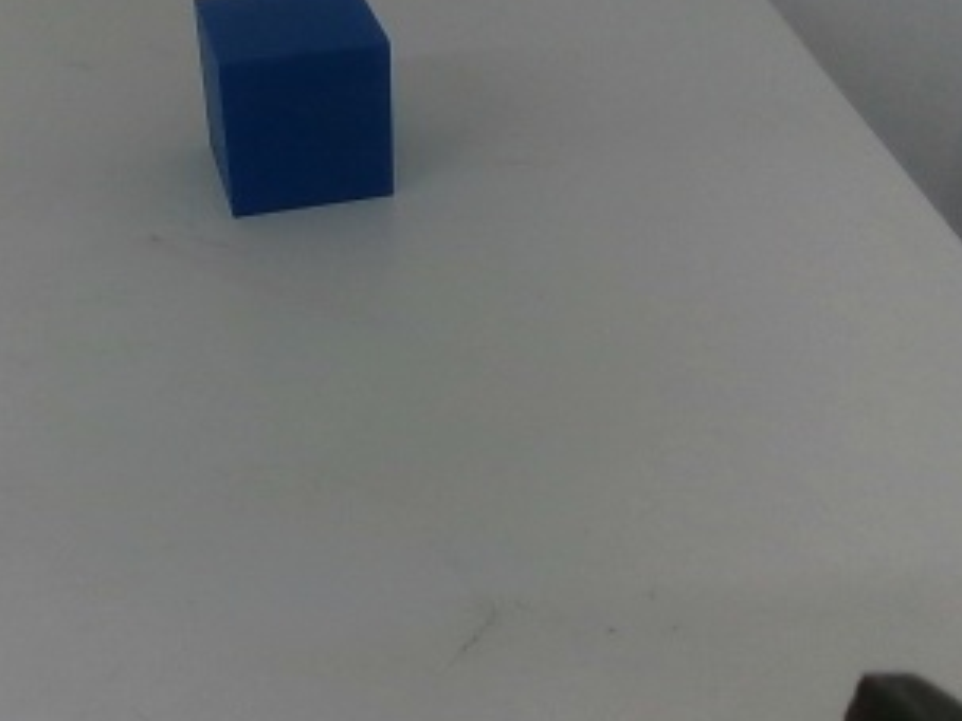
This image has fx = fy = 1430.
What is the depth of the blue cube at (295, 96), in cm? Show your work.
Real size ≈ 5.5 cm
Edge pixels: (206, 107), (389, 86)
Size in the image = √((389 - 206)² + (107 - 86)²) = 184 px
Depth = focal length × real size / size in the image = 1430 × 5.5 / 184 = 42.7 cm
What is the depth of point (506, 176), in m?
0.462
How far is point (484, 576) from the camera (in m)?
0.317
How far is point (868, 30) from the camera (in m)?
0.664
